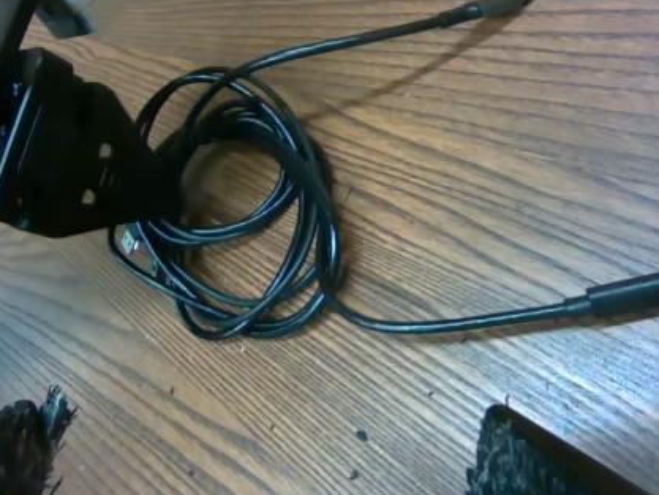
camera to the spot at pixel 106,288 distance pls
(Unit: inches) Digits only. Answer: 12.3
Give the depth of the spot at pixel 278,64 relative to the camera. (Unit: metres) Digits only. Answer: 0.298
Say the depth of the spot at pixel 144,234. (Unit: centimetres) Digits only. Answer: 27.1
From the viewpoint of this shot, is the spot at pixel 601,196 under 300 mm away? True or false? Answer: True.
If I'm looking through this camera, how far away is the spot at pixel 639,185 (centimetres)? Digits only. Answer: 19.3
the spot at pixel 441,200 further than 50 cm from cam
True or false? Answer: False.
